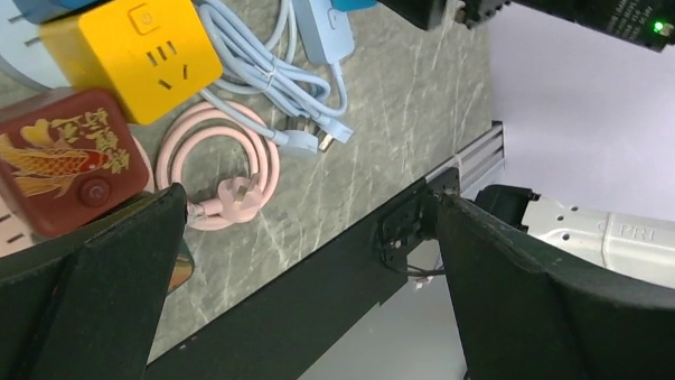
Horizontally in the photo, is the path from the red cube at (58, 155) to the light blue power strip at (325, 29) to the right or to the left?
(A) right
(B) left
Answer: (A) right
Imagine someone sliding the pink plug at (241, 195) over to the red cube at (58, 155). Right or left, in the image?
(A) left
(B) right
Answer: (A) left
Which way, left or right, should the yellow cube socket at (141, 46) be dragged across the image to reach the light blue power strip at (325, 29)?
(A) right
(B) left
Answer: (A) right
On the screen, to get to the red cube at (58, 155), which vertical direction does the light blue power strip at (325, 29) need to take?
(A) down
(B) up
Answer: (A) down
